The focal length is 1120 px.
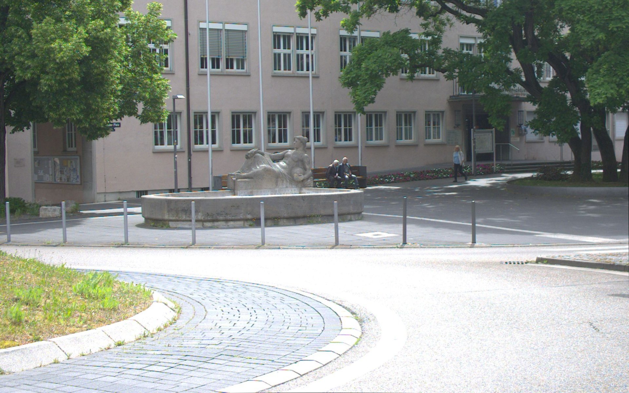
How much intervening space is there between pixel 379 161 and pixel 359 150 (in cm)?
139

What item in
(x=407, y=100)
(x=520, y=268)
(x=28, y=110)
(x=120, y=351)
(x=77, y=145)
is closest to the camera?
(x=120, y=351)

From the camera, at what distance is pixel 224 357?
938 centimetres

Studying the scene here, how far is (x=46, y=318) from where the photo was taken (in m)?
10.2

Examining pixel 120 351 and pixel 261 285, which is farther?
pixel 261 285

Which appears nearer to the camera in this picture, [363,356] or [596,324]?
[363,356]

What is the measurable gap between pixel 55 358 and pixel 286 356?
1916 millimetres

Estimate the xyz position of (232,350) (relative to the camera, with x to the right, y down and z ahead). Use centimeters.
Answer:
(-70, 138, 985)

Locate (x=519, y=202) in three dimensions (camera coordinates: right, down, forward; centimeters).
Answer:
(665, 32, 3604)

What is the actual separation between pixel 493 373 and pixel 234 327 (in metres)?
3.31

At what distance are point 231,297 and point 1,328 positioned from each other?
5.06 m

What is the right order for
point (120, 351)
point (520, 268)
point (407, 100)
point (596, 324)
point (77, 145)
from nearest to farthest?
point (120, 351) < point (596, 324) < point (520, 268) < point (77, 145) < point (407, 100)

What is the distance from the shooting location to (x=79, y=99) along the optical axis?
32968mm

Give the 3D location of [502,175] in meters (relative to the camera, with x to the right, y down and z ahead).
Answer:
(8.74, -0.80, 51.70)

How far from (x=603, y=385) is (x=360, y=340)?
2736 millimetres

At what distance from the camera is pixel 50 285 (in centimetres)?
1152

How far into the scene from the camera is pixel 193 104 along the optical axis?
47092 millimetres

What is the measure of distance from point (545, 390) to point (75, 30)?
1012 inches

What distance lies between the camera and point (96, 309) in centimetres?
1080

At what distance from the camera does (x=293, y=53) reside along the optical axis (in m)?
50.2

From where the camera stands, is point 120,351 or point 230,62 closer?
point 120,351

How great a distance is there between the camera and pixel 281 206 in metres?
28.0

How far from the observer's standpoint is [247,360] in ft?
30.4
